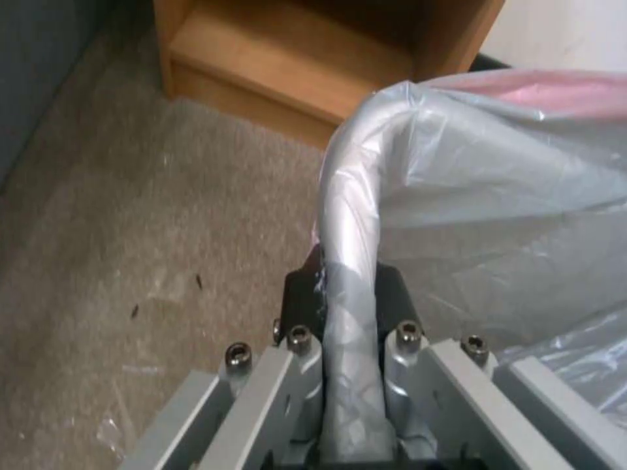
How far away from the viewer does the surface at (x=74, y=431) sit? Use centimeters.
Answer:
31.0 cm or so.
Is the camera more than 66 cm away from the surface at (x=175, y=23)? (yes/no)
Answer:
No.
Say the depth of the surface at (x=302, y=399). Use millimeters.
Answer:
Roughly 95 mm.
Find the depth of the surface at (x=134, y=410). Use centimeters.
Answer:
Approximately 32.9 cm.
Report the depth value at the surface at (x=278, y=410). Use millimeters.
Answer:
The camera is 81 mm from the surface at (x=278, y=410).
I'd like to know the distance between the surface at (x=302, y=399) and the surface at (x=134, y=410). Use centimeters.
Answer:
Roughly 31.1 cm.
